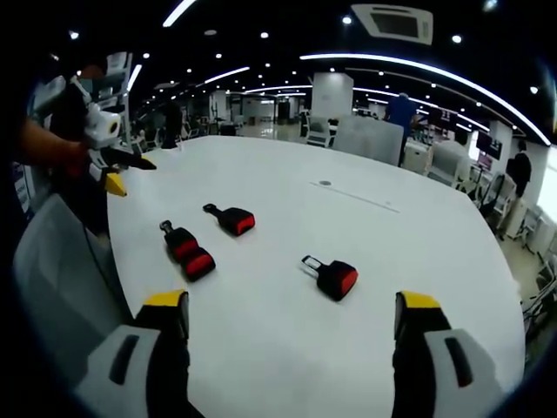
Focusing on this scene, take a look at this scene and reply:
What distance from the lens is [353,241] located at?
342 mm

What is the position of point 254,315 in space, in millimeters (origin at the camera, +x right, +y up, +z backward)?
(-39, -129, -207)

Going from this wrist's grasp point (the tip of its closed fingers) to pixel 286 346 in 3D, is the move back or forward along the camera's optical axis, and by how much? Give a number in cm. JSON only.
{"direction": "forward", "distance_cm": 4.7}

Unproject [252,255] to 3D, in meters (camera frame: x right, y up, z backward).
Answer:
(-0.054, -0.069, -0.301)

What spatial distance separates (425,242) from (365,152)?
84.0 centimetres

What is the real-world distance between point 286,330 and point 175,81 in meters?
7.29

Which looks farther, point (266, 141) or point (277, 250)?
point (266, 141)

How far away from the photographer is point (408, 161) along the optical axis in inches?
88.15

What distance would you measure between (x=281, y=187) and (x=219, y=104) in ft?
22.54

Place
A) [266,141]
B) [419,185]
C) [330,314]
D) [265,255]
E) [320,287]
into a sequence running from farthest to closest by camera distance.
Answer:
[266,141], [419,185], [265,255], [320,287], [330,314]

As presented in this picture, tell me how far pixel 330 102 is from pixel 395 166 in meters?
4.71

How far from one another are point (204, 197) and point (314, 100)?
547.3 cm

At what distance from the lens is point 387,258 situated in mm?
299

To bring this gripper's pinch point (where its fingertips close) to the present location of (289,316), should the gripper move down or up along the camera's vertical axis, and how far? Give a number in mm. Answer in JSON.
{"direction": "down", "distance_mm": 68}

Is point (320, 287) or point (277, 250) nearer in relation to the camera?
point (320, 287)

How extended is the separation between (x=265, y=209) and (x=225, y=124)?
19.034ft

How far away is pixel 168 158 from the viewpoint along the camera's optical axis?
915mm

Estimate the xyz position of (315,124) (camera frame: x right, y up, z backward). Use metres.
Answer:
(0.517, 1.530, -2.828)

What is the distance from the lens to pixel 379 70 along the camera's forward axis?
321.3 centimetres

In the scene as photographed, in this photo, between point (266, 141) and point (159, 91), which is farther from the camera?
point (159, 91)

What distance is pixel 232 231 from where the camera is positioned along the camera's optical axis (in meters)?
0.34

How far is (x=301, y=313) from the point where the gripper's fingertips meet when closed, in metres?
0.11

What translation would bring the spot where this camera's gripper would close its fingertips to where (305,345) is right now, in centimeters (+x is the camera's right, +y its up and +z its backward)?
(1.9, -9.0, -4.8)

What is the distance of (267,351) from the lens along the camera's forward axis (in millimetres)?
165

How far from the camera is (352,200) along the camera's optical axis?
19.52 inches

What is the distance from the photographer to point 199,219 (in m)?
0.39

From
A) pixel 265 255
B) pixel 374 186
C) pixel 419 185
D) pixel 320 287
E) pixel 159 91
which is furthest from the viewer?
pixel 159 91
